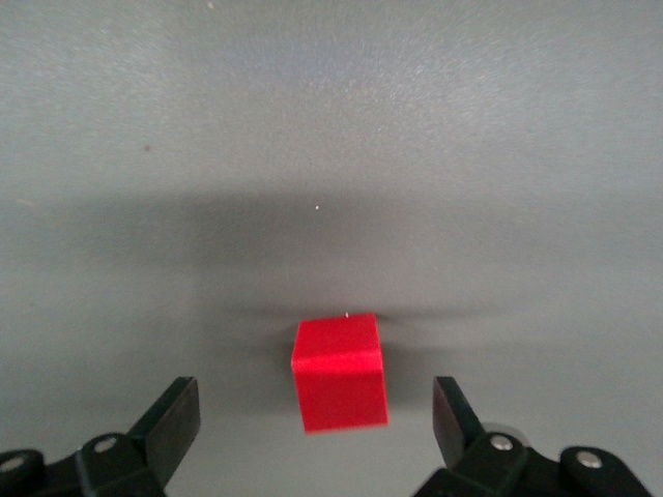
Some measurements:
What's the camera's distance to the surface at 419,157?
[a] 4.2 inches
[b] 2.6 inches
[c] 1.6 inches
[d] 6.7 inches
[d] 6.7 inches
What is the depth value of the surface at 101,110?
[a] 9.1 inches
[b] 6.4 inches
[b] 6.4 inches
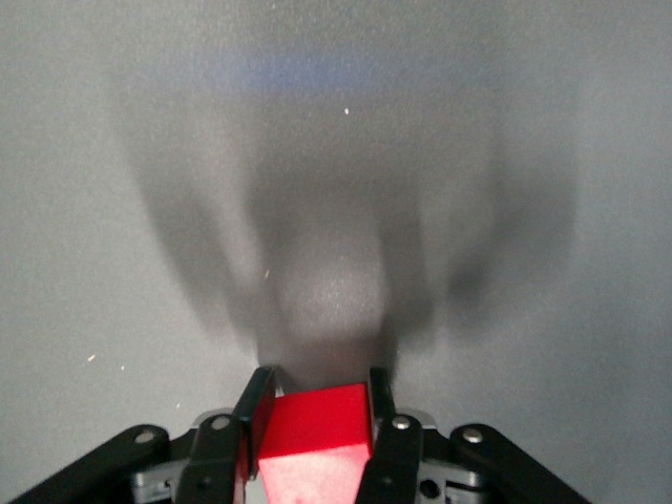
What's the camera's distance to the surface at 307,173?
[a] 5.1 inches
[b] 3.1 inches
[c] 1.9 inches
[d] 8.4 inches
[a] 5.1 inches
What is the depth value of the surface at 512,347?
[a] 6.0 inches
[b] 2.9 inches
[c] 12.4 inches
[a] 6.0 inches
